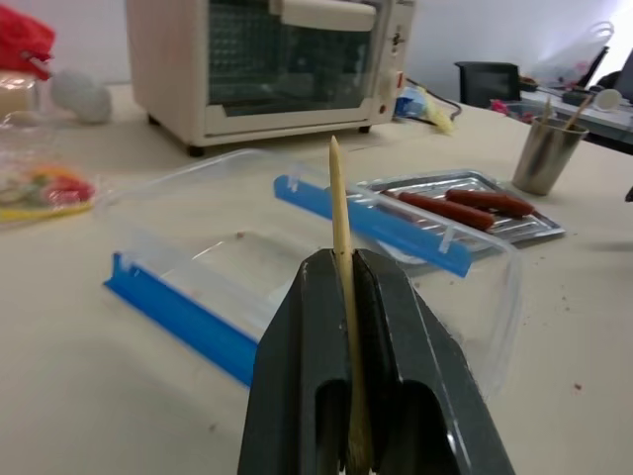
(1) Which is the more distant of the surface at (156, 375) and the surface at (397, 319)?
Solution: The surface at (156, 375)
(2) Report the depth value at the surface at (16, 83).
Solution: About 420 millimeters
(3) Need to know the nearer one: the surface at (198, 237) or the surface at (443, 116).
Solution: The surface at (198, 237)
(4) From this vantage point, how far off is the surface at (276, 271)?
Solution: About 260 millimeters
